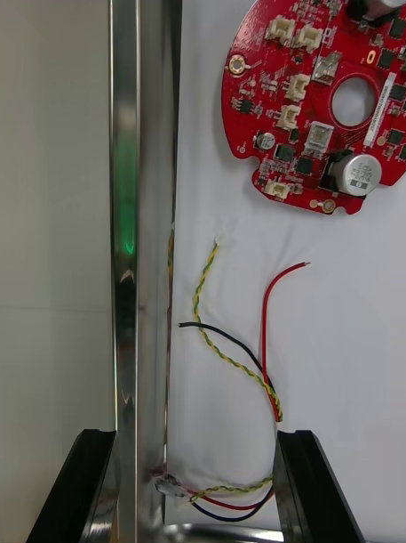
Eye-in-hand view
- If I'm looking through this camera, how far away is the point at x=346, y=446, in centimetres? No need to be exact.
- Around 20 cm.
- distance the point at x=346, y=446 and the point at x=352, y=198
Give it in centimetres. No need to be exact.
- Around 14 cm.
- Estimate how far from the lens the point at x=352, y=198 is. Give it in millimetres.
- Around 153 mm.
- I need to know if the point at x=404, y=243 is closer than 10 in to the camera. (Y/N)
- Y.
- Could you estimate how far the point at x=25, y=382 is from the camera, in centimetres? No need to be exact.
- Around 20 cm.
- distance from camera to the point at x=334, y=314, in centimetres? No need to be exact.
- Around 17 cm.
